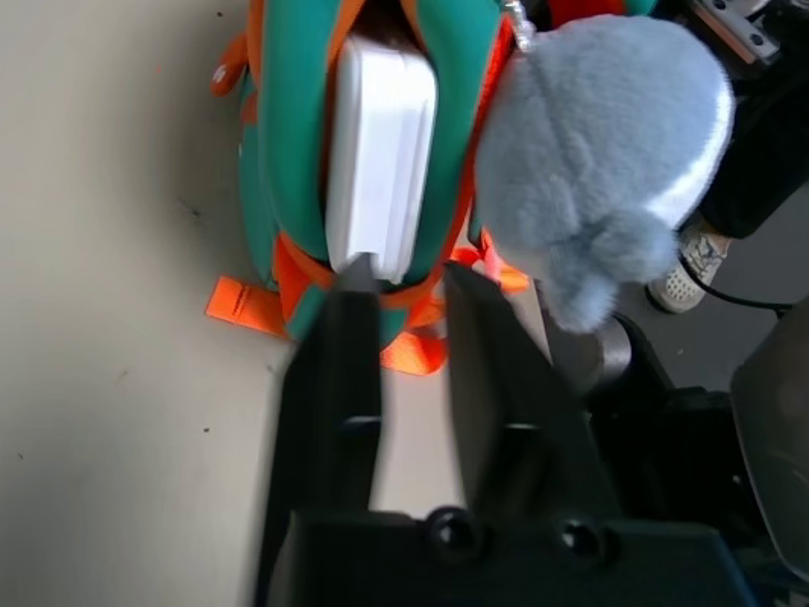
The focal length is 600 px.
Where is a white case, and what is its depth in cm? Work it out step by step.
Pixel: (387, 79)
Opposite edges: (332, 151), (427, 160)
Size in pixels = √((427 - 332)² + (160 - 151)²) = 95 px
Actual size ≈ 2.9 cm
Depth = focal length × actual size / size in pixels = 600 × 2.9 / 95 = 18.3 cm
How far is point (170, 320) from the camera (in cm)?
34.4
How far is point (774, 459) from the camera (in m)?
0.376
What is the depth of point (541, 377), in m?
0.095
